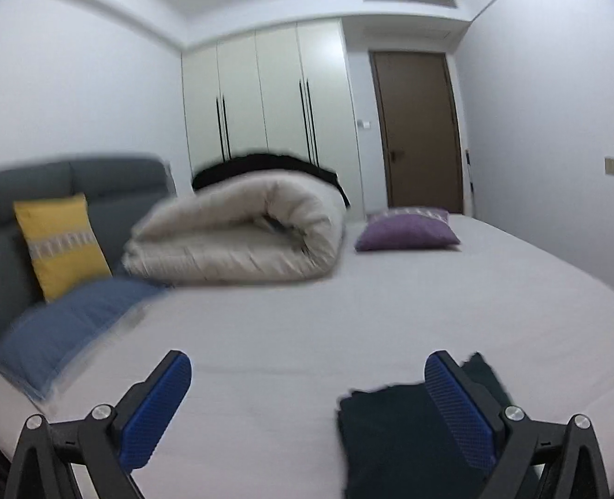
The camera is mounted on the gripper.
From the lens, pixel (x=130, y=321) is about 693 mm away.
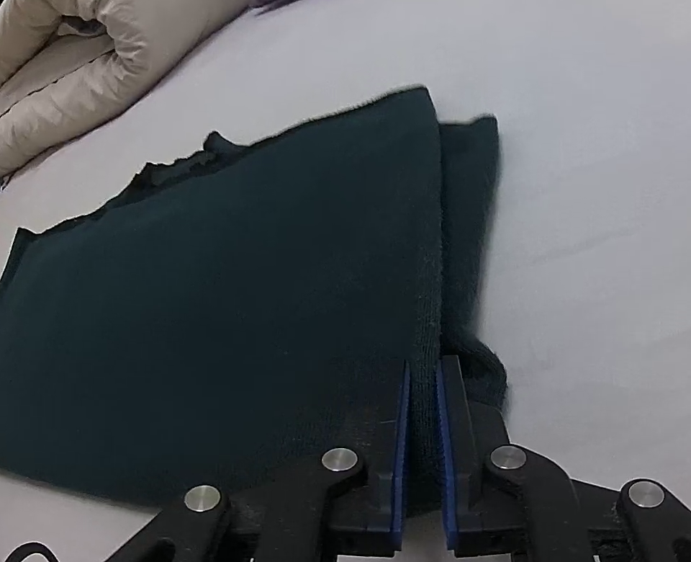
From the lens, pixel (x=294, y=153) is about 302 mm away.
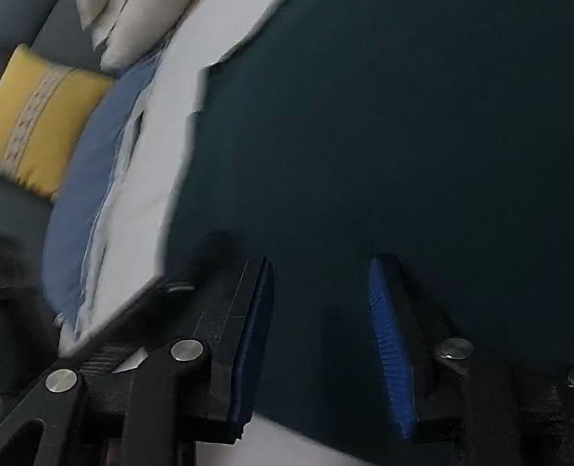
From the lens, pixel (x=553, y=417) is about 61 mm away.
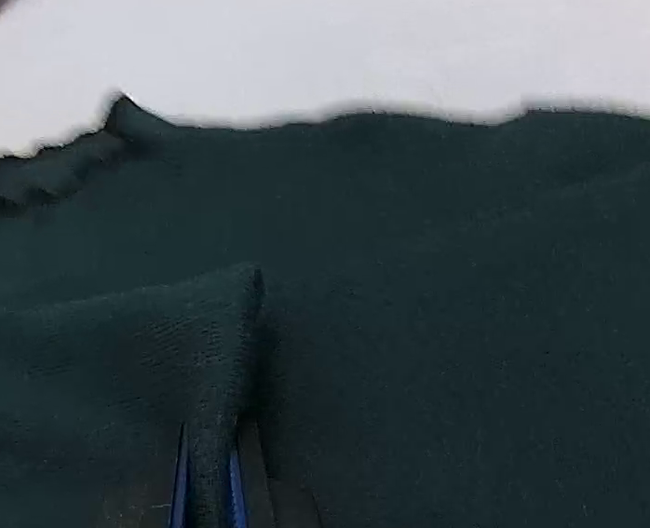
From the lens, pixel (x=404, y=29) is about 259 mm away.
